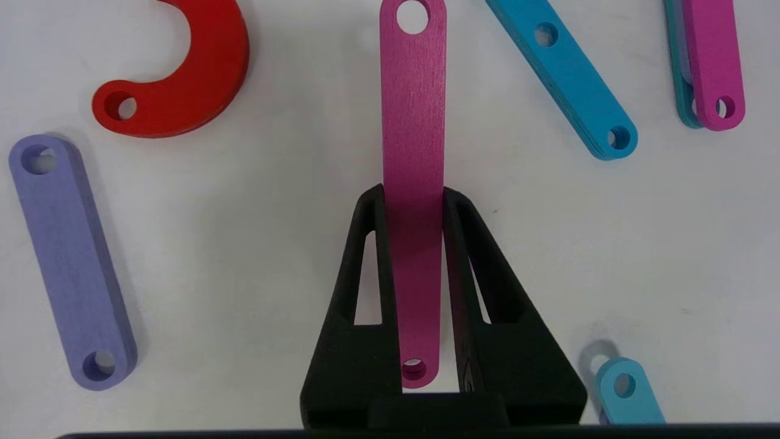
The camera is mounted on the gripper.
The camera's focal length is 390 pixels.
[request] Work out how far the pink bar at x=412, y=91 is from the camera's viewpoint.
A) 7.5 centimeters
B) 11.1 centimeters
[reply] B) 11.1 centimeters
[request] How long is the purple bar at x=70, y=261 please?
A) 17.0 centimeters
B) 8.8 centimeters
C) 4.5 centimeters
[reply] B) 8.8 centimeters
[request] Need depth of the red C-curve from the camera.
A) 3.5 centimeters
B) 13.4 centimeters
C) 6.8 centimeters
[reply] B) 13.4 centimeters
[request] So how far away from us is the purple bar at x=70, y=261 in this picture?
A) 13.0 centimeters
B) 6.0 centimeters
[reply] A) 13.0 centimeters
